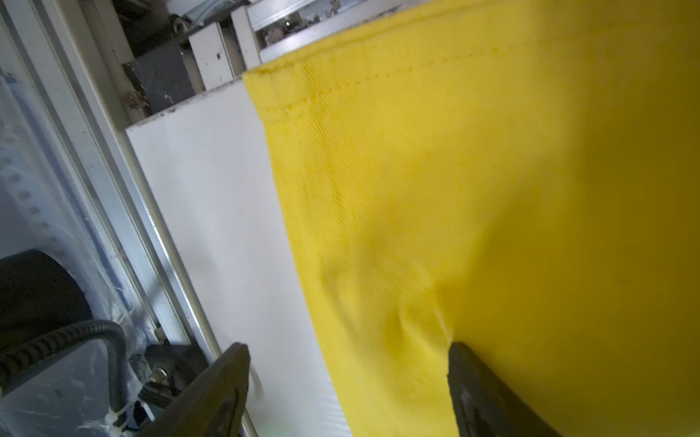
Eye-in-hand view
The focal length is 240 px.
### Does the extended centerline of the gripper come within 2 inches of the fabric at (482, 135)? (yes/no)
no

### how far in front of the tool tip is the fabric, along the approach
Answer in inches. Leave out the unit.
0.9

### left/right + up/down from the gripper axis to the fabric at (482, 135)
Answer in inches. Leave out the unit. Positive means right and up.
[1.8, 2.9]

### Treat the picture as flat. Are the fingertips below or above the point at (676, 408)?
above

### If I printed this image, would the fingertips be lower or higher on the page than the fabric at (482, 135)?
lower

